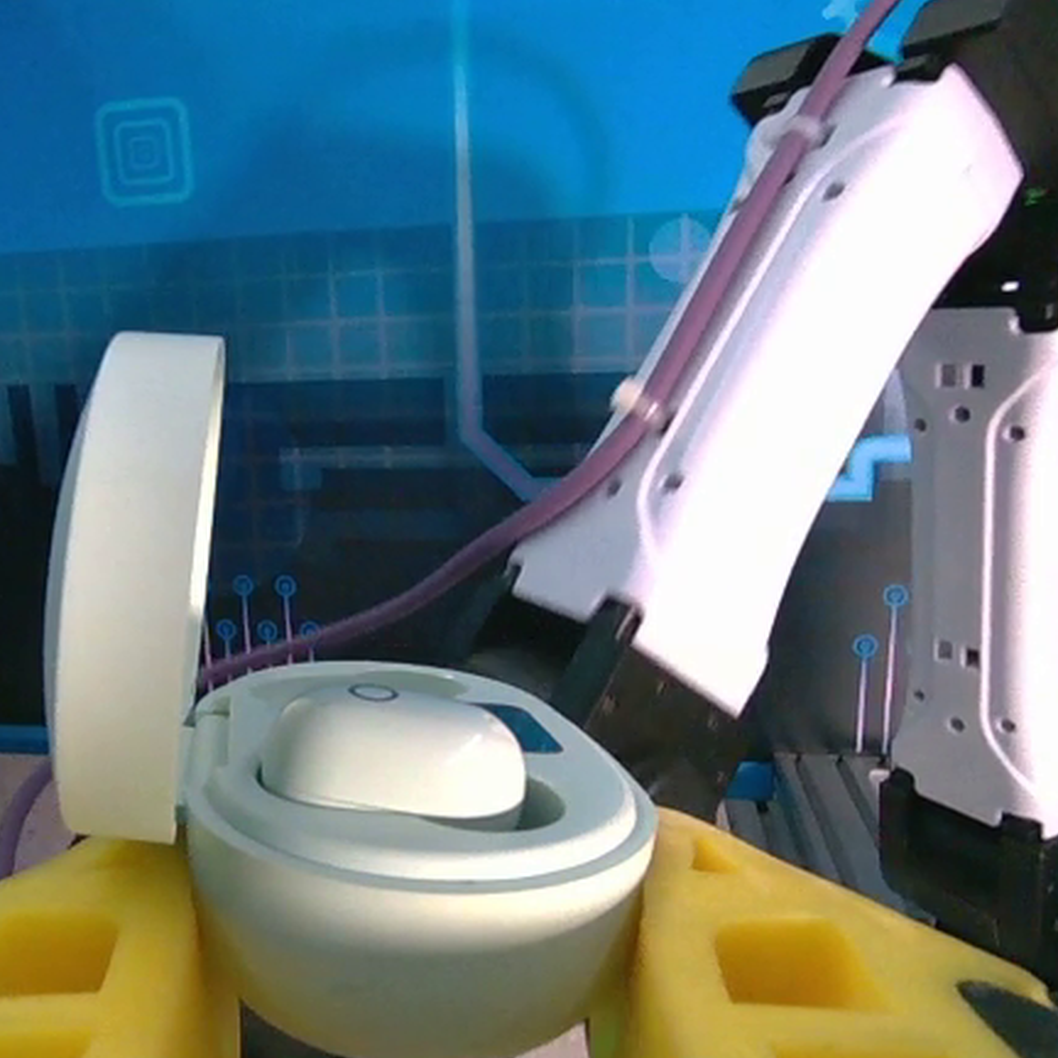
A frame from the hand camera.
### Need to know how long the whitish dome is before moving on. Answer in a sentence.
The longest side of the whitish dome is approximately 2.1 cm.

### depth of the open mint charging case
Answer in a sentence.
The open mint charging case appears at a camera distance of 6.3 cm.

